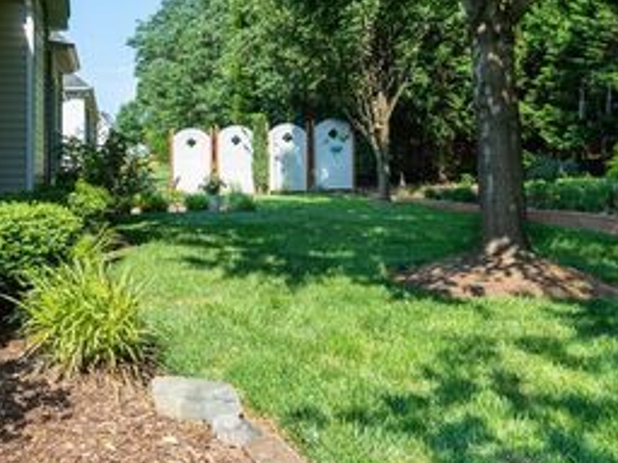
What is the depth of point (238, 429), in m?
3.447
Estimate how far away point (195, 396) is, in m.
3.689
